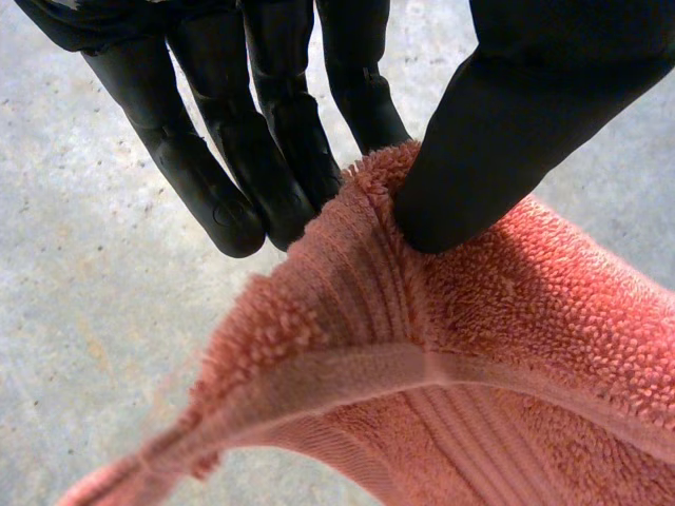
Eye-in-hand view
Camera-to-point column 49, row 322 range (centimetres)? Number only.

66.2

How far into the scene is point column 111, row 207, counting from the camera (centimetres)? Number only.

70.7

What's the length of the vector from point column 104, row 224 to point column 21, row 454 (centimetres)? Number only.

37.4

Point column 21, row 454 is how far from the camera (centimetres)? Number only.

62.2

